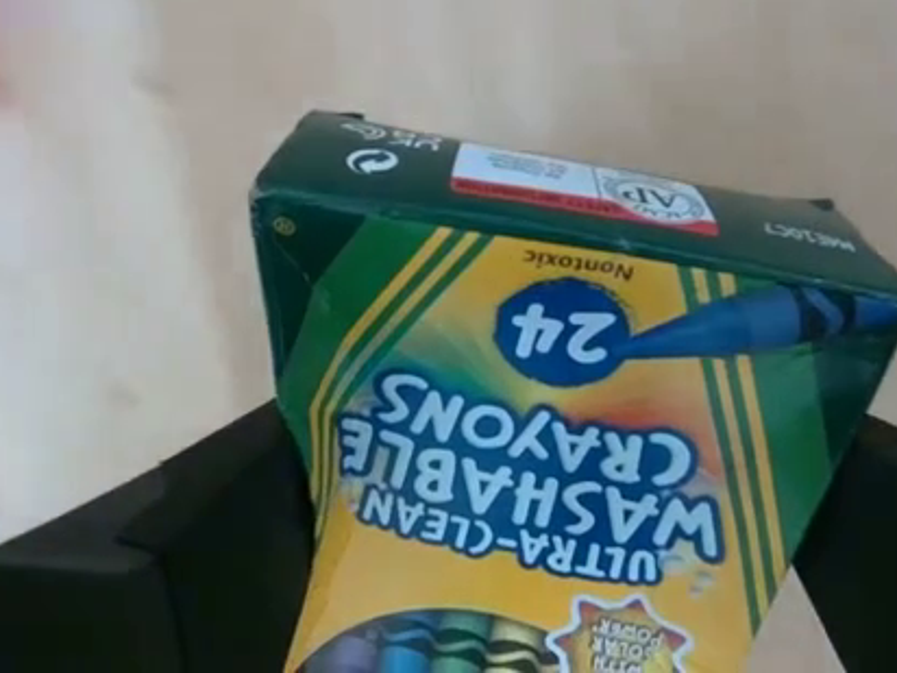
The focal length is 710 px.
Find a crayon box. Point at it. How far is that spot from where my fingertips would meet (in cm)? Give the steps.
Where the fingertips would meet: pixel (548, 410), depth ≈ 11.0 cm
Crayon box: pixel (586, 343), depth ≈ 7.7 cm
Forward = object depth − fingertip depth = 7.7 − 11.0 = -3.3 cm
Right of the fingertips ≈ 0.1 cm
Down from the fingertips ≈ -1.3 cm
Straight-line distance = √(forward² + right² + down²) = √((-3.3)² + 0.1² + (-1.3)²) = 3.5 cm
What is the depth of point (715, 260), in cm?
7.2
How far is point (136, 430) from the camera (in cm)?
19.1
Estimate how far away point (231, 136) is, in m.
0.17
